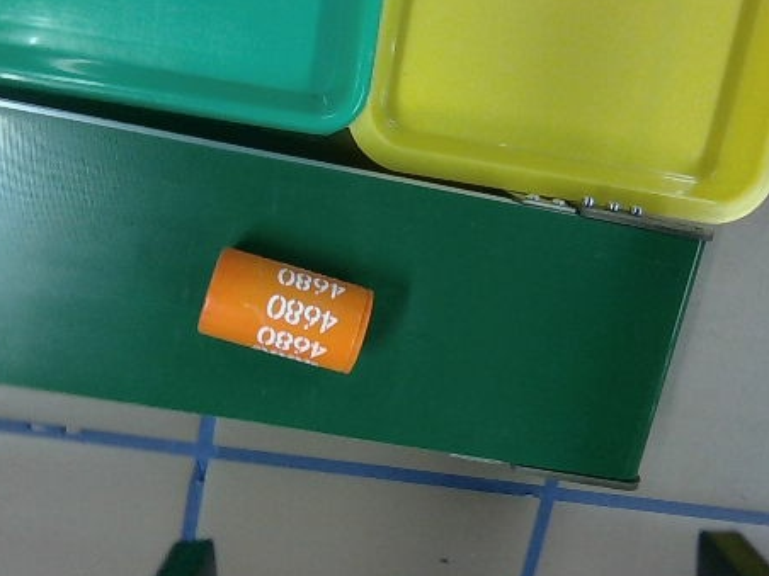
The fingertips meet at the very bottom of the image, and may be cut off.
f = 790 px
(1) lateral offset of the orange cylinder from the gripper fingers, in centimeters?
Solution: 6.9 centimeters left
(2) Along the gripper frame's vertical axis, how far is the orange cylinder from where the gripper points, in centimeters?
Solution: 1.0 centimeters up
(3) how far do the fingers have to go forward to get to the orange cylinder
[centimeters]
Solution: 24.3 centimeters
